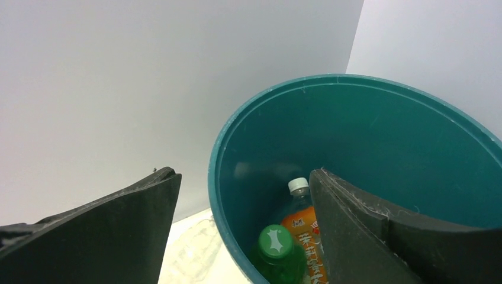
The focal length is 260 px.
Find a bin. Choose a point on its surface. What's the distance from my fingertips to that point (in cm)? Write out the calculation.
Where the fingertips would meet: pixel (243, 173), depth ≈ 14.9 cm
Bin: pixel (361, 126), depth ≈ 30.6 cm
Ahead = object depth - fingertip depth = 30.6 - 14.9 = 15.7 cm
Right of the fingertips ≈ 13.7 cm
Down from the fingertips ≈ -3.6 cm
Total distance = √(ahead² + right² + down²) = √(15.7² + 13.7² + (-3.6)²) = 21.1 cm
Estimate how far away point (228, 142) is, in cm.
23.0
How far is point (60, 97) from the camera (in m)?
0.250
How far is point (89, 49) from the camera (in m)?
0.233
